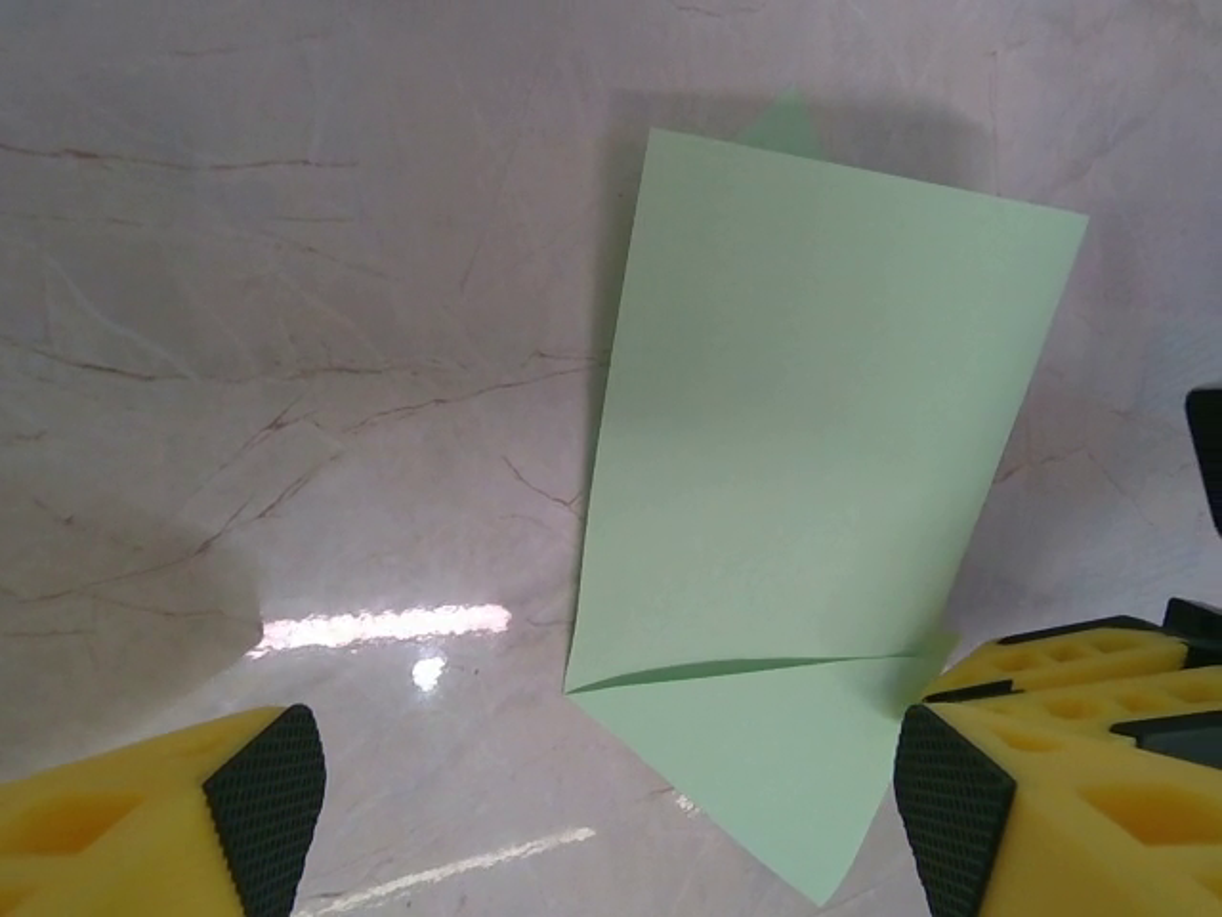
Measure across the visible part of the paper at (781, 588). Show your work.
Physical size ≈ 15.5 cm
Edges: (730, 831), (869, 172)
Apparent size = √((869 − 730)² + (831 − 172)²) = 673 px
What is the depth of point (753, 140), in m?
0.128
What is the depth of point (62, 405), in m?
0.084
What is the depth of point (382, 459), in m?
0.107
